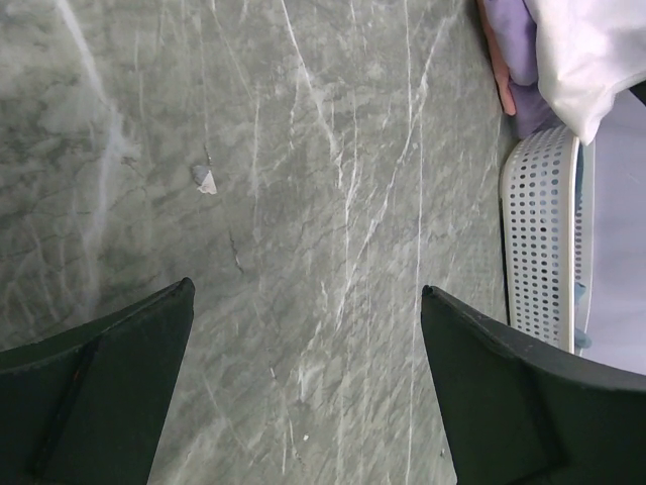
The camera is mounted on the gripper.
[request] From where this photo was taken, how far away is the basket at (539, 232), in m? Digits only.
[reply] 0.485
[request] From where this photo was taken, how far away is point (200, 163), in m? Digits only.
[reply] 0.169
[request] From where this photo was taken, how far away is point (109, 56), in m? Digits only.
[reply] 0.138
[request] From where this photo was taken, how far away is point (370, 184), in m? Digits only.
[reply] 0.274
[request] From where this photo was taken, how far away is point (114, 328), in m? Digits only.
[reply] 0.096
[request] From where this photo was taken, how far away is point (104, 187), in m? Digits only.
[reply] 0.140
